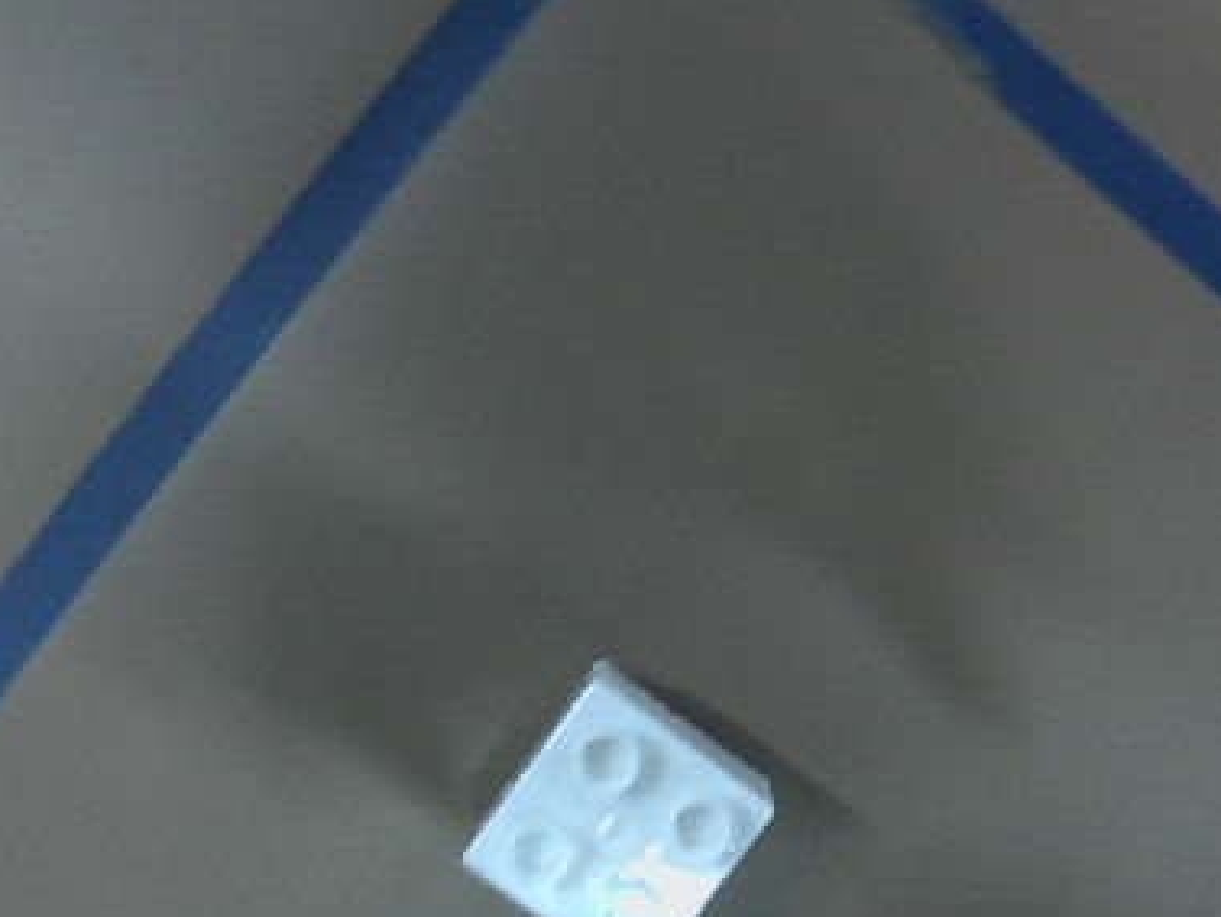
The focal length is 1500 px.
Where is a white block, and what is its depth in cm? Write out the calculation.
Pixel: (623, 824)
Edges: (528, 758), (712, 892)
Apparent size = sqrt((712 - 528)**2 + (892 - 758)**2) = 228 px
Physical size ~ 3.2 cm
Depth = focal length * physical size / apparent size = 1500 * 3.2 / 228 = 21.1 cm
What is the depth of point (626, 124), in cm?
21.1
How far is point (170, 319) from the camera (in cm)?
20.9
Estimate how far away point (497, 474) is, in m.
0.213
